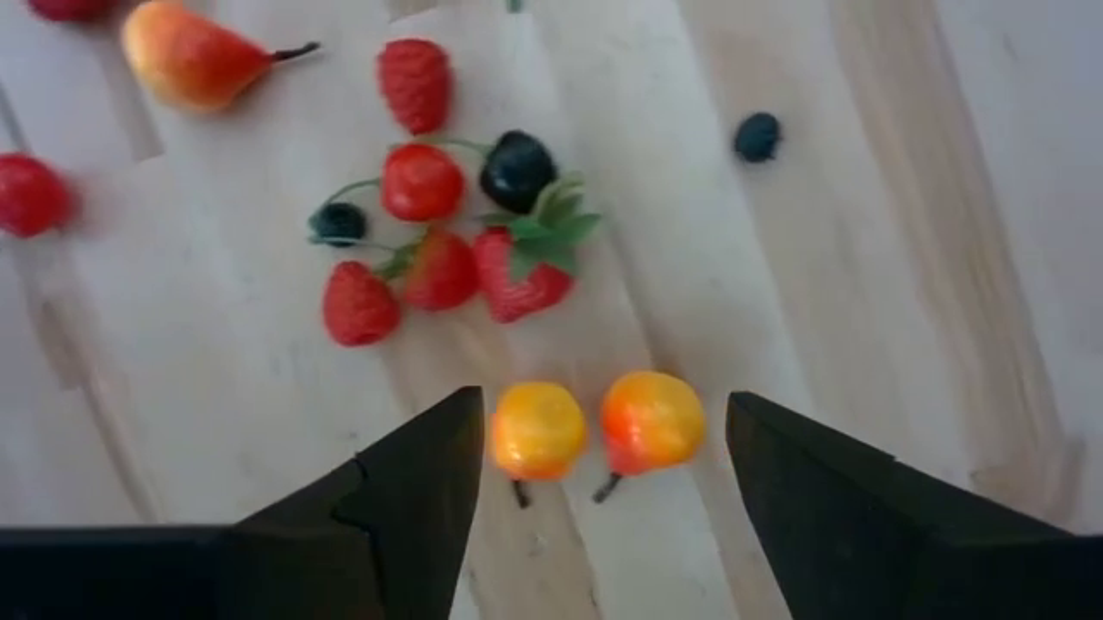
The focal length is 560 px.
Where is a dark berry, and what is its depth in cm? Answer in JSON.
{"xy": [760, 130], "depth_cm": 17.2}
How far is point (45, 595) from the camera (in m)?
0.036
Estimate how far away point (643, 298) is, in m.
0.186
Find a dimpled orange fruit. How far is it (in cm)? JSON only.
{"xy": [538, 424], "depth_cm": 16.6}
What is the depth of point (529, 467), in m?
0.165
